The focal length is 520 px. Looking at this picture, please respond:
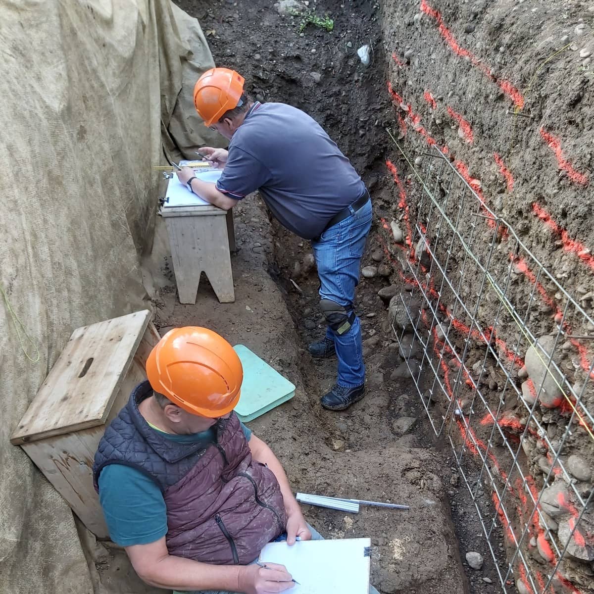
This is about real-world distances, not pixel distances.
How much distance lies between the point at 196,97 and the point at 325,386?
7.17ft

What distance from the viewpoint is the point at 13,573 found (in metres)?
1.77

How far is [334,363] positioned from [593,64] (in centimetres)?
259

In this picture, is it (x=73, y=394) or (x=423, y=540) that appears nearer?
(x=73, y=394)

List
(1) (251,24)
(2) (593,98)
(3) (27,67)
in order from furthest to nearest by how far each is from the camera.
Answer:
(1) (251,24) → (3) (27,67) → (2) (593,98)

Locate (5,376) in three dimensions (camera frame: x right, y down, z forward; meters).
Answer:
(-1.08, 0.29, 1.92)

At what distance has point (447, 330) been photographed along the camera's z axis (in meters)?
3.39

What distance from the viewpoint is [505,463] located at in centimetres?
259

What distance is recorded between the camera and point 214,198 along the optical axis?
135 inches

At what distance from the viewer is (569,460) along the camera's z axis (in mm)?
2010

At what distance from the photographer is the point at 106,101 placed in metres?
3.29

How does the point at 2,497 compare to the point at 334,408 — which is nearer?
the point at 2,497

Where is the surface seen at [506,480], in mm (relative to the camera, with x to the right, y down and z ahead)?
(983, 862, 2441)

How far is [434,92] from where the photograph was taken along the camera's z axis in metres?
3.69

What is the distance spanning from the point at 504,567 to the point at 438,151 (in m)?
2.56

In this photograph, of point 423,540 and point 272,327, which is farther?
point 272,327

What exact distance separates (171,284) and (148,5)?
2.30 metres

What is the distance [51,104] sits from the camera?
2.66 m

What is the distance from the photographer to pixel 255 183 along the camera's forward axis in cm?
325

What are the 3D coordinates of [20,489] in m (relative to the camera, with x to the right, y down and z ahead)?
(-0.98, 0.68, 1.85)

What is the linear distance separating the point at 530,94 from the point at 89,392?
7.93ft

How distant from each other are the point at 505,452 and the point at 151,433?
6.01 feet

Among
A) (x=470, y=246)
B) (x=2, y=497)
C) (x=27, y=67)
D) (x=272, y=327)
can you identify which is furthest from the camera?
(x=272, y=327)
